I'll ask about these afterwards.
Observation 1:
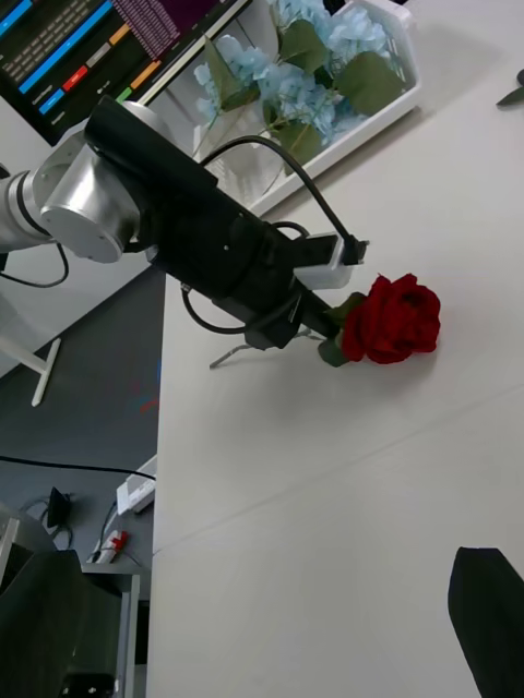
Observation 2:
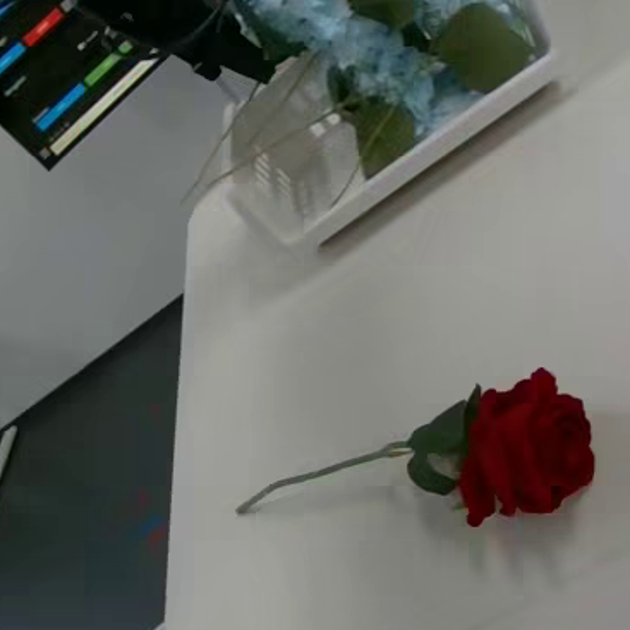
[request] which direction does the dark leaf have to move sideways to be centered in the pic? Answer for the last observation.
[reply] left
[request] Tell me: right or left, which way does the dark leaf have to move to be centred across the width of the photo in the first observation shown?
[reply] left
